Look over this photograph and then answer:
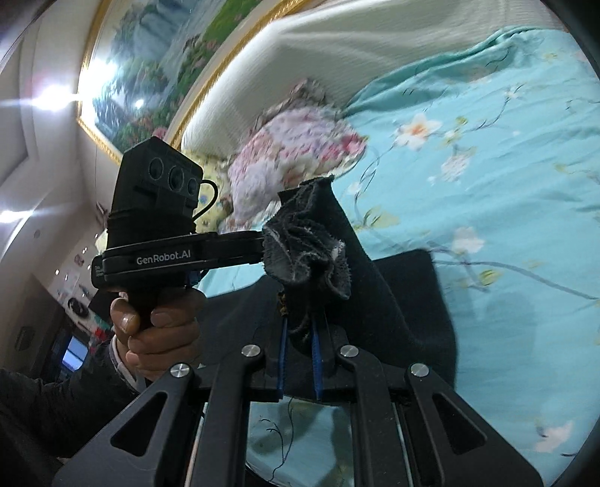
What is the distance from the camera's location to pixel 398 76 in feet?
1.30

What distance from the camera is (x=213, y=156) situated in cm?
75.6

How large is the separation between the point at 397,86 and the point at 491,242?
1.430ft

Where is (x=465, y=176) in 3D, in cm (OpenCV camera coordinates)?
(20.3, -8.5, 21.6)

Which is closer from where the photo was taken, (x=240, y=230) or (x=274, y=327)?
(x=274, y=327)

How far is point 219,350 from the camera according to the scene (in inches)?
13.70

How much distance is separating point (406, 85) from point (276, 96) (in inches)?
13.53

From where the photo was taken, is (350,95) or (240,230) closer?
(350,95)

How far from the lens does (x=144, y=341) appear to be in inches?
4.87

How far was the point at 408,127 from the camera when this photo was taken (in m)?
0.38

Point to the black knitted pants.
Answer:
(393,300)

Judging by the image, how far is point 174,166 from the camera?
15.9 cm

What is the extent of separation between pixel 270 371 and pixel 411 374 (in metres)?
0.05

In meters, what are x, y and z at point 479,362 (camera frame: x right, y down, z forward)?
(0.126, 0.080, 0.107)

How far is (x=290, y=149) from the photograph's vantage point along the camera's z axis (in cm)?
52.3

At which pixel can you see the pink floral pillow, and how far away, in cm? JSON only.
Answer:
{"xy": [292, 150], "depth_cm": 52.2}

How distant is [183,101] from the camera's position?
32.08 inches

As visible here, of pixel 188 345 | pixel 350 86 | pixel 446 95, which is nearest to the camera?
pixel 188 345

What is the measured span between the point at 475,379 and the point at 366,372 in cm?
11.4
